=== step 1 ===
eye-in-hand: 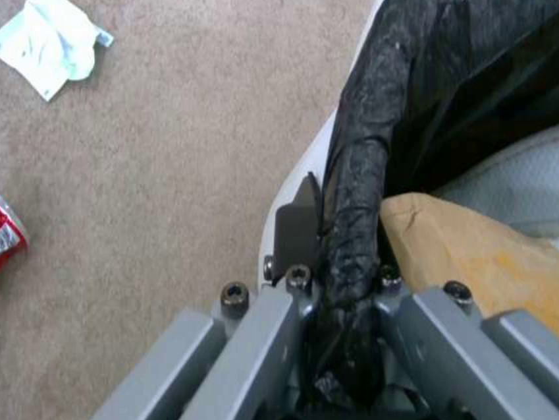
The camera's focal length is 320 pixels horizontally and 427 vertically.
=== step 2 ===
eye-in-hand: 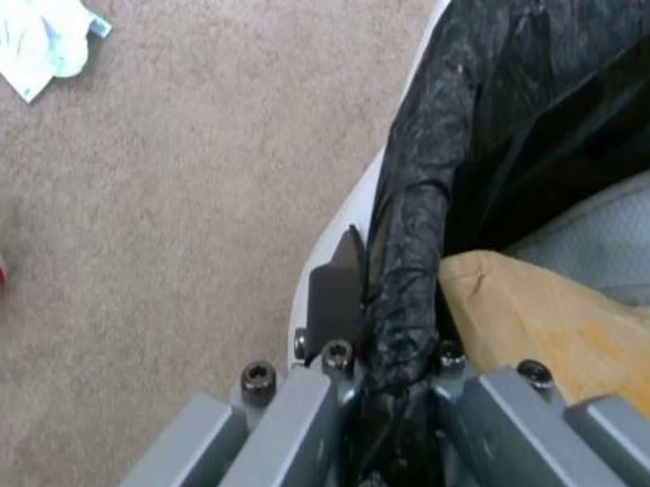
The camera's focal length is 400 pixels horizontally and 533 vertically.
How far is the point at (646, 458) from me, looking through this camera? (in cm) Approximately 6.6cm
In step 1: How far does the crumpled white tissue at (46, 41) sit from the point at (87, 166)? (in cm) Approximately 13.1cm
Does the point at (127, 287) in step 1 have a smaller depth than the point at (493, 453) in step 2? No
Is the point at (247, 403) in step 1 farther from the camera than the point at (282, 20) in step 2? No
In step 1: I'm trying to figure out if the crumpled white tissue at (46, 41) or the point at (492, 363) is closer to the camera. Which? The point at (492, 363)
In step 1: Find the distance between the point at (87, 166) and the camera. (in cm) Approximately 38.2cm
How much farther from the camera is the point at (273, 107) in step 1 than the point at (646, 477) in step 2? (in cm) 37.9cm
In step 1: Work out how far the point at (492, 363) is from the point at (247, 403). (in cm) Approximately 5.1cm
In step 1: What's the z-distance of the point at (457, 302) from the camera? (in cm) Approximately 8.9cm
